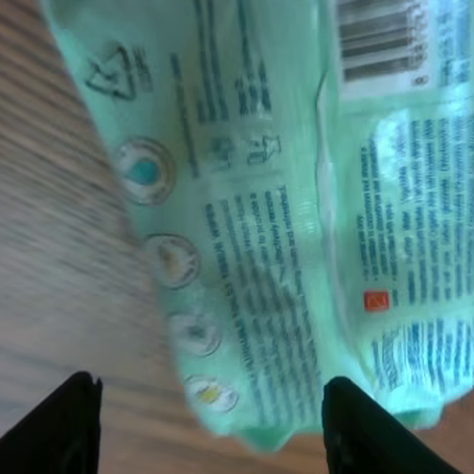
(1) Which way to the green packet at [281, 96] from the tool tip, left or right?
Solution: right
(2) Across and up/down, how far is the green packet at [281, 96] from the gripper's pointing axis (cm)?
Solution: 1.0 cm to the right, then 6.0 cm up
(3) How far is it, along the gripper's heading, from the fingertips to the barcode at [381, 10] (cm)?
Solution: about 1.0 cm
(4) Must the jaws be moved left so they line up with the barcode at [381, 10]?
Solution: no
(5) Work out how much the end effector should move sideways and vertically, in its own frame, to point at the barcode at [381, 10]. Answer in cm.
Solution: 2.6 cm to the right, then 7.4 cm up
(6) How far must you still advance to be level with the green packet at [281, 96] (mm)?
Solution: about 13 mm
